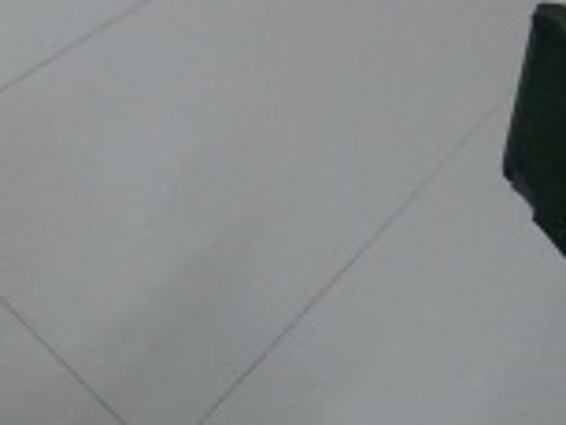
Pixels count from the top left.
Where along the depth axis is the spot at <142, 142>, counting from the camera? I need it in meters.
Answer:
Its depth is about 0.194 m.
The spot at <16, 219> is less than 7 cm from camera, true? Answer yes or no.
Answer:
no
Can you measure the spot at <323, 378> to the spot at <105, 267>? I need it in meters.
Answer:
I'd say 0.051 m.
